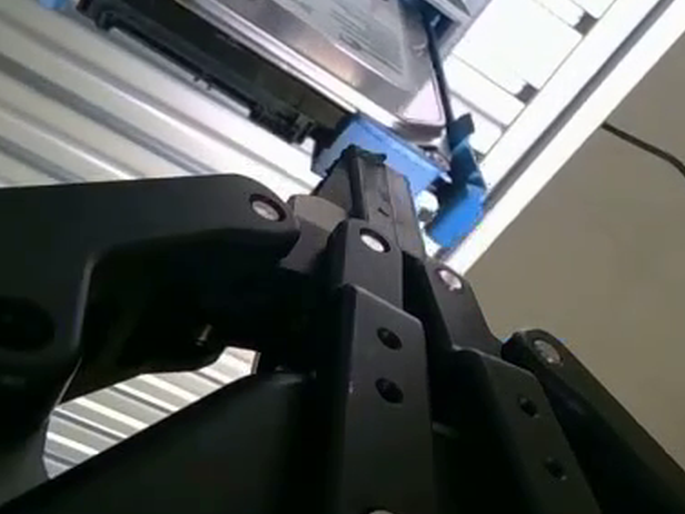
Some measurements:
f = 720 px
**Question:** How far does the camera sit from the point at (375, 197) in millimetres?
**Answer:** 142 millimeters.

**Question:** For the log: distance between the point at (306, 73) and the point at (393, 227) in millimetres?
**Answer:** 52 millimeters.

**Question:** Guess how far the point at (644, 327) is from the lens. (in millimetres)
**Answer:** 1489 millimeters.

